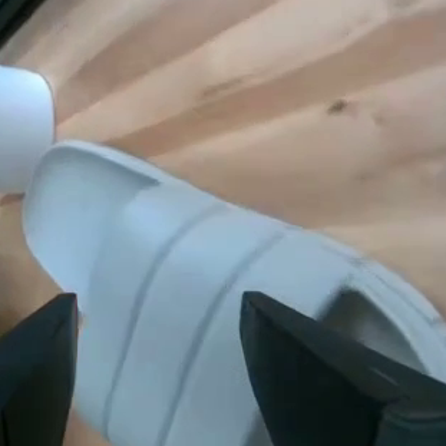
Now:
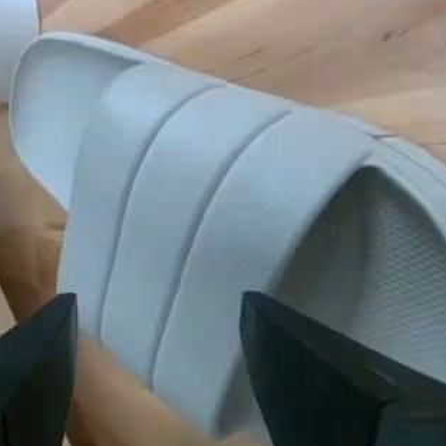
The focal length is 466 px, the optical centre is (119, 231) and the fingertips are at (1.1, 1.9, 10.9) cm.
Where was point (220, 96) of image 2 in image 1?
[223, 219]
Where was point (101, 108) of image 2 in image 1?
[119, 219]
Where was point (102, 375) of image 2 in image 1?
out of view
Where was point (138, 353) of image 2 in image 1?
[143, 445]
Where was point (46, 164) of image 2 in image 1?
[59, 261]
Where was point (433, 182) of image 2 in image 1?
[404, 304]
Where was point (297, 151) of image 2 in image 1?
[290, 273]
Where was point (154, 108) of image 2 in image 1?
[167, 226]
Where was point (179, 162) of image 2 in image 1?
[188, 277]
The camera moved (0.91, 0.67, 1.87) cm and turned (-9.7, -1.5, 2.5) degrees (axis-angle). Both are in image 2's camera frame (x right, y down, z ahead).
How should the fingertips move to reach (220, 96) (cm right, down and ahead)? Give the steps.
Match in image 1: (223, 219)
Lens distortion: small
Corrected for the turn = (223, 219) rotated by (9.7, 1.5, -2.5) degrees = (236, 134)
Disparity in y = 134 - 96 = 38 px
Pixels from centre = 134 - 231 = -97 px
Depth = (focal length * move down - pixels from centre * move ahead) / disparity = (466 * 0.67 - (-97) * 1.87) / 38 = (312.22 - (-181.39)) / 38 = 493.61 / 38 = 13.0 cm
Right of the camera = (x - centre x) * depth / focal length = (220 - 119) * 13.0 / 466 = 2.8 cm
Down from the camera = (y - centre y) * depth / focal length = (96 - 231) * 13.0 / 466 = -3.8 cm
Offset = (right, down, depth) - fingertips = (2.8, -3.8, 13.0) - (1.1, 1.9, 10.9) = (1.7, -5.7, 2.1) cm
Between the fingers? no
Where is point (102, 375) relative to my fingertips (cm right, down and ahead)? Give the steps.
Match in image 1: out of view, so can't triangulate
Depth by eye: about 28.7 cm
Right of the camera = (x - centre x) * depth / focal length = (102 - 119) * 28.7 / 466 = -1.0 cm
Down from the camera = (y - centre y) * depth / focal length = (375 - 231) * 28.7 / 466 = 8.9 cm
Offset = (right, down, depth) - fingertips = (-1.0, 8.9, 28.7) - (1.1, 1.9, 10.9) = (-2.1, 7.0, 17.8) cm
Between the fingers? no
